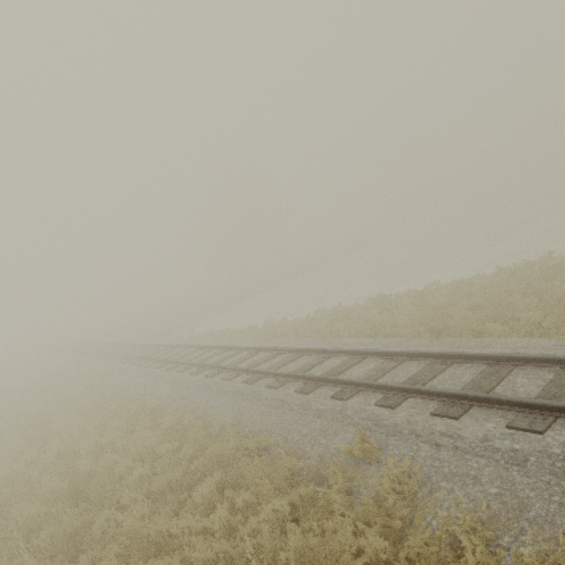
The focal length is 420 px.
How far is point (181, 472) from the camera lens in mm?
7808

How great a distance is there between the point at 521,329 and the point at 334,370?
4764 millimetres

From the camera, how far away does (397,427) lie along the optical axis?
6.84 metres

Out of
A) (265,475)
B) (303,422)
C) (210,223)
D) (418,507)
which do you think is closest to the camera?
(418,507)

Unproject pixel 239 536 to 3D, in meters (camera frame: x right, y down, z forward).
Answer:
(-0.66, 3.87, 5.99)

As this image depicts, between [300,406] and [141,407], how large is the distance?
22.1 feet

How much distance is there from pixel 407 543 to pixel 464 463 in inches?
66.3

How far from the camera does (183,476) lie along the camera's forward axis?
794cm

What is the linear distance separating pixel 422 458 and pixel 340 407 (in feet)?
7.95

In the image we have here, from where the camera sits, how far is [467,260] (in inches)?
996

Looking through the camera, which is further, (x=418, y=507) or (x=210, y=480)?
(x=210, y=480)

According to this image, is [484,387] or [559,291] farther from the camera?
[559,291]

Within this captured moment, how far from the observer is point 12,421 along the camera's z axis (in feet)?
58.7

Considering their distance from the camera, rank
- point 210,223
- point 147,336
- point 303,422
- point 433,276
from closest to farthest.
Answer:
1. point 303,422
2. point 433,276
3. point 147,336
4. point 210,223

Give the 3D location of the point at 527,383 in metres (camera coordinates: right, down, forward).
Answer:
(4.01, 1.68, 6.81)

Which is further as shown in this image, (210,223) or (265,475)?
(210,223)

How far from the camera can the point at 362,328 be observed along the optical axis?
45.3 feet

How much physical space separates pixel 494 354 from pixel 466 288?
7.44m

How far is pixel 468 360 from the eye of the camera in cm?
825

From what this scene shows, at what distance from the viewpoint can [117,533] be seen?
686cm
